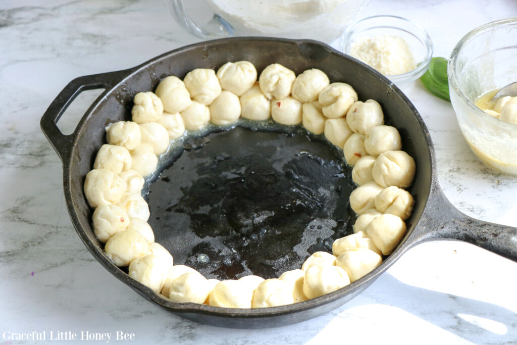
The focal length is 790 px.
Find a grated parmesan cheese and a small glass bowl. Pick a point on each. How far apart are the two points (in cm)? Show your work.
Grated parmesan cheese: pixel (384, 54), depth ≈ 78.5 cm
Small glass bowl: pixel (394, 30), depth ≈ 83.5 cm
Difference across the image ≈ 3.8 cm
Depth difference = 83.5 - 78.5 = 5.0 cm
Distance = √(difference across the image² + depth difference²) = √(3.8² + 5.0²) = 6.3 cm
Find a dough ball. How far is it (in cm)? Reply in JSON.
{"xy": [353, 243], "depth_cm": 64.0}
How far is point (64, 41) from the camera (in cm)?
85.5
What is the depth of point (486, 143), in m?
0.703
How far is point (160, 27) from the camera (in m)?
0.865
